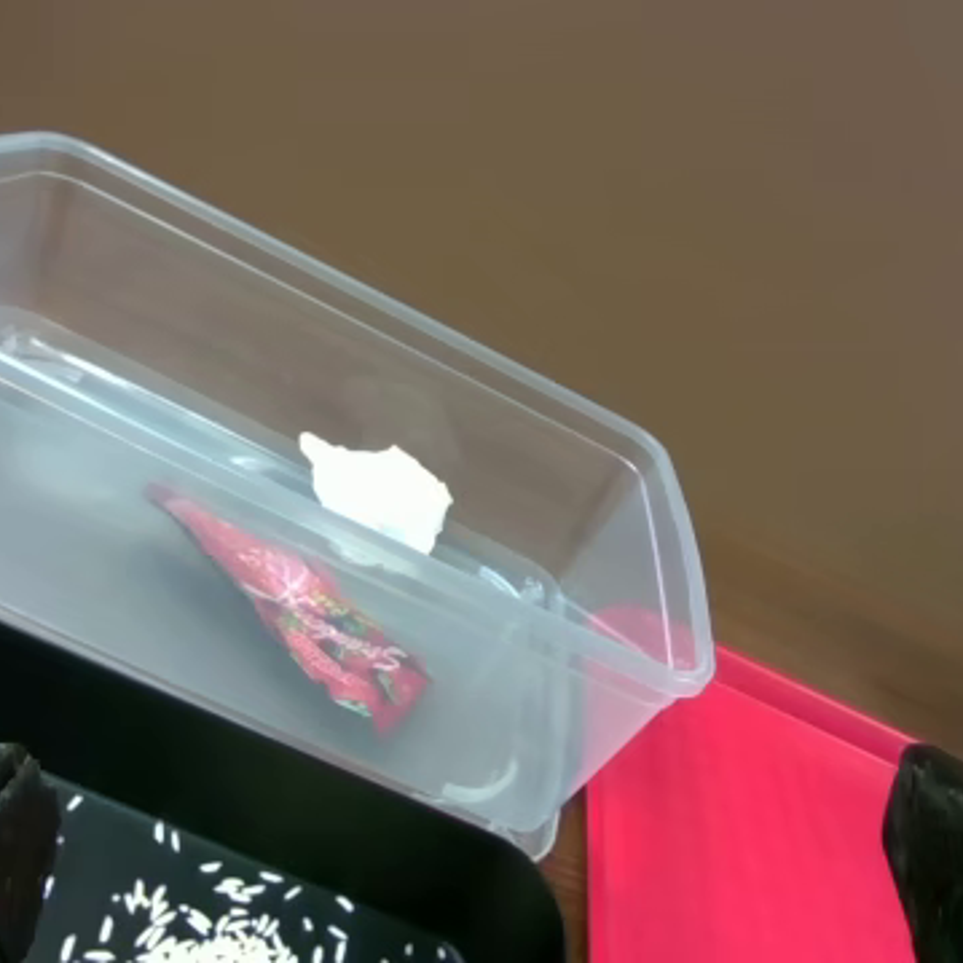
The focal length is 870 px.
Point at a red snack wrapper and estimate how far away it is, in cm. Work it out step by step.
Position in the image: (352, 663)
Opposite edges: (182, 493), (407, 711)
Apparent size = sqrt((407 - 182)^2 + (711 - 493)^2) = 313 px
Real size: about 10.0 cm
Distance = focal length * real size / apparent size = 870 * 10.0 / 313 = 27.8 cm
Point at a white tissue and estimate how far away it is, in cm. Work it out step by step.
Position in the image: (376, 489)
Opposite edges: (301, 450), (445, 516)
Apparent size = sqrt((445 - 301)^2 + (516 - 450)^2) = 158 px
Real size: about 6.9 cm
Distance = focal length * real size / apparent size = 870 * 6.9 / 158 = 38.0 cm
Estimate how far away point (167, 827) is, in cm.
25.8
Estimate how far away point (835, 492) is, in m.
0.65
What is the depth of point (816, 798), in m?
0.42
